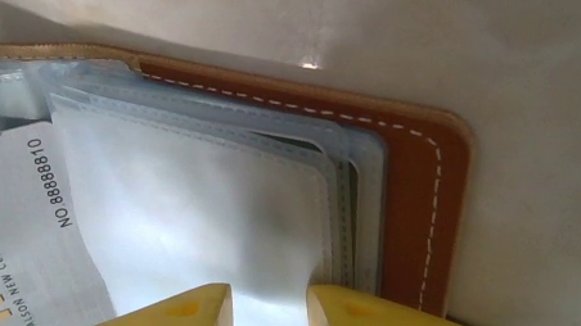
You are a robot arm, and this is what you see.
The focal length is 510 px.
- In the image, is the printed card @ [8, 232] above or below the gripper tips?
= above
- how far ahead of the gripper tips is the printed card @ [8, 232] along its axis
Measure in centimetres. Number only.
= 1.5
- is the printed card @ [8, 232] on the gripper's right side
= nope
